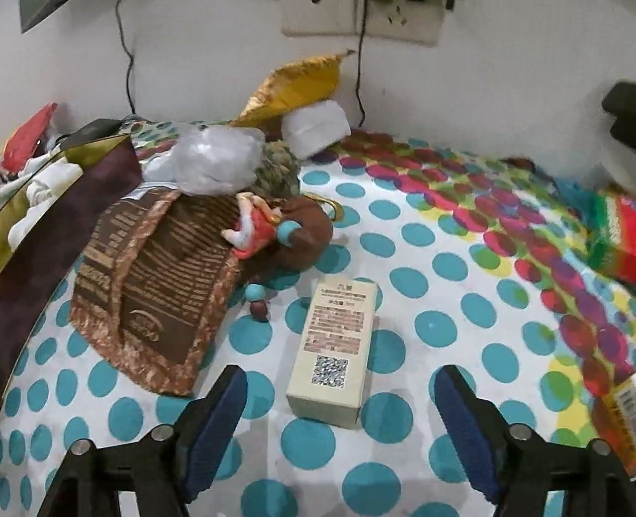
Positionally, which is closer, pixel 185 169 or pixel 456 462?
pixel 456 462

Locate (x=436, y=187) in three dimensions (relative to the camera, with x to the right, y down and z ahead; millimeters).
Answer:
(102, -64, 252)

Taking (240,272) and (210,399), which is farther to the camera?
(240,272)

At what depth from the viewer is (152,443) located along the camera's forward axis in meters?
0.063

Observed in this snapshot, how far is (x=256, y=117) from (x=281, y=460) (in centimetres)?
24.2

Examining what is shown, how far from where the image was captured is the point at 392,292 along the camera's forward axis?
0.574ft

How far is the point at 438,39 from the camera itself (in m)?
0.240

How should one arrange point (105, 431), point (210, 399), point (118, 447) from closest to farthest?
point (118, 447) → point (210, 399) → point (105, 431)

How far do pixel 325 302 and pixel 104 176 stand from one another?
0.816ft

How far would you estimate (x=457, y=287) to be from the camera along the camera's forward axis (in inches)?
6.89

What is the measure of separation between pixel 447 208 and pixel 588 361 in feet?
0.514

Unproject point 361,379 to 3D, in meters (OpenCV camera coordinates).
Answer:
(0.016, 0.046, 0.111)

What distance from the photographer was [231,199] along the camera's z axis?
0.561 ft

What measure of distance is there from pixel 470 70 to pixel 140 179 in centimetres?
36.5

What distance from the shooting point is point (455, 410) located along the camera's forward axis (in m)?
0.084

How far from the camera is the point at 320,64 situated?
216 mm

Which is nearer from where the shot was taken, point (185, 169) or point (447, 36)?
point (185, 169)

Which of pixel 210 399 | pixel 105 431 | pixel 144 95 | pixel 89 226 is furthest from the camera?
pixel 144 95

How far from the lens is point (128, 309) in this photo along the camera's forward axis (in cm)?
13.8

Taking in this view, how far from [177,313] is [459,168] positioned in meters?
0.279

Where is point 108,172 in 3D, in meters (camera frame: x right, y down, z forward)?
(-0.201, -0.087, 0.239)

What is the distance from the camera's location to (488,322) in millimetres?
156

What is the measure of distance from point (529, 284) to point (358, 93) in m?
0.270
